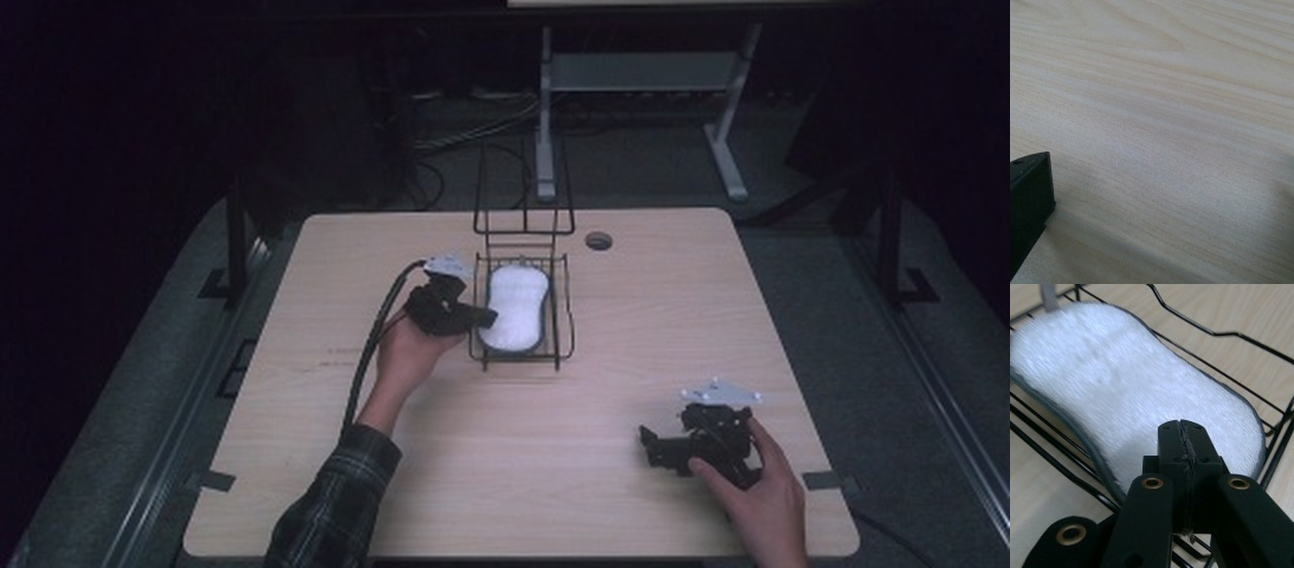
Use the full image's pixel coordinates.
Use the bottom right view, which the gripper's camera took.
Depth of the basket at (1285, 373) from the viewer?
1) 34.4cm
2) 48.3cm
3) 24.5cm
3) 24.5cm

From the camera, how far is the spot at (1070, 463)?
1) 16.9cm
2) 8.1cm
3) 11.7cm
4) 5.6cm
1) 16.9cm

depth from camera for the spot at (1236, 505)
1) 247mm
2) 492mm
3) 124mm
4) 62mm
4) 62mm

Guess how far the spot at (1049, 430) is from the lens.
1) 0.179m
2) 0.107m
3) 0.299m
1) 0.179m

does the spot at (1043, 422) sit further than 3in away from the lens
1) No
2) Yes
2) Yes

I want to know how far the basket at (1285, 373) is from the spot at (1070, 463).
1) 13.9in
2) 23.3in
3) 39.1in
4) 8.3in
4) 8.3in

